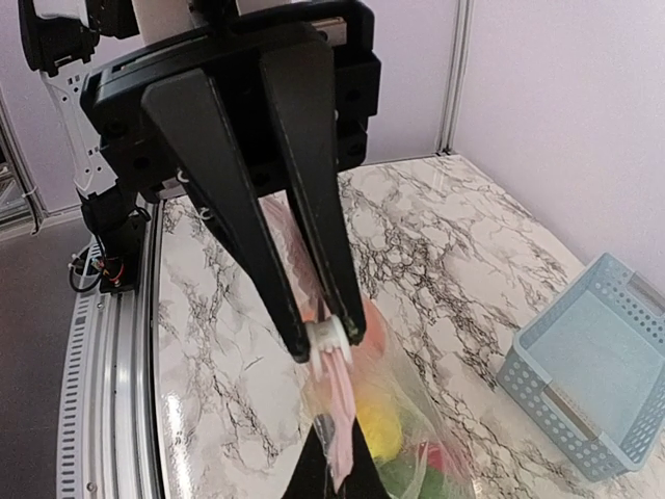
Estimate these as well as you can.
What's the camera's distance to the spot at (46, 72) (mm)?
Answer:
293 millimeters
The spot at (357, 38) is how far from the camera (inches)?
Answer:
4.3 inches
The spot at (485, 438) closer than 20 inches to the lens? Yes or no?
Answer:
yes
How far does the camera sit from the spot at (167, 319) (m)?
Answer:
0.460 meters
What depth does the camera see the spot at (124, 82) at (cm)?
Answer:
8.5 centimeters
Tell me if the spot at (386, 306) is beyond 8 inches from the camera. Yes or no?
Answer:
yes
